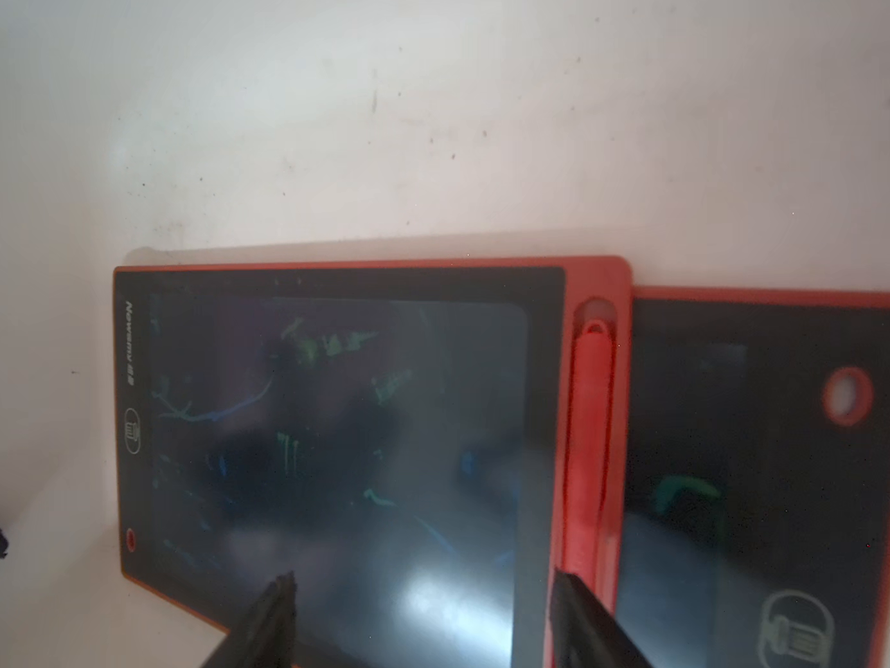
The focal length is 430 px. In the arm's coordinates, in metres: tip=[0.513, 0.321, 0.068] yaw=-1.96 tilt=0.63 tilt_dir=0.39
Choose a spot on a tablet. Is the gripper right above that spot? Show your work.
Tablet: pixel (344, 408)
Spot straight below the gripper: (482, 533)
Gap right in the image ~ -0.050 m
Gap up in the image ~ 0.032 m
Image right, in the arm's axes = (cos(yaw), sin(yaw)) = (cos(-1.96), sin(-1.96)) = (-0.379, -0.925)
Image up, in the arm's axes = (-sin(yaw), cos(yaw)) = (0.925, -0.379)
Move = gap right * image right + gap up * image up = -0.050 * (-0.379, -0.925) + 0.032 * (0.925, -0.379) = (0.049, 0.034) m
New position = tip + move = (0.513, 0.321) + (0.049, 0.034) = (0.562, 0.355) m
Length of the move = sqrt(0.049**2 + 0.034**2) = 0.060 m
Lined up (within 0.02 m)? 0.060 >= 0.02, so no
